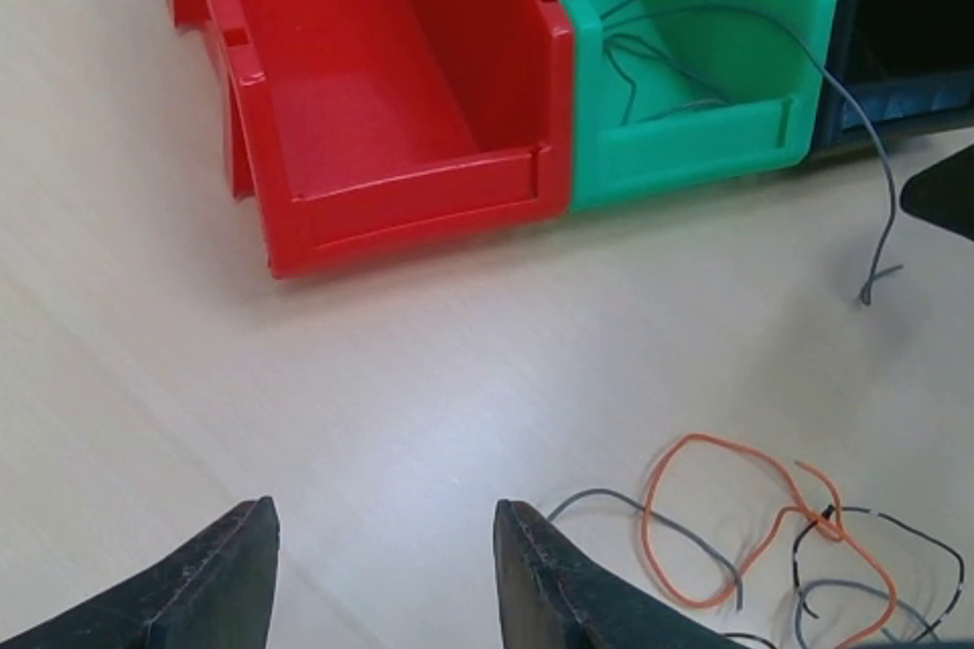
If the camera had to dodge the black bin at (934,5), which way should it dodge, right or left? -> left
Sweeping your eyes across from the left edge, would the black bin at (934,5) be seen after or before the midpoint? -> after
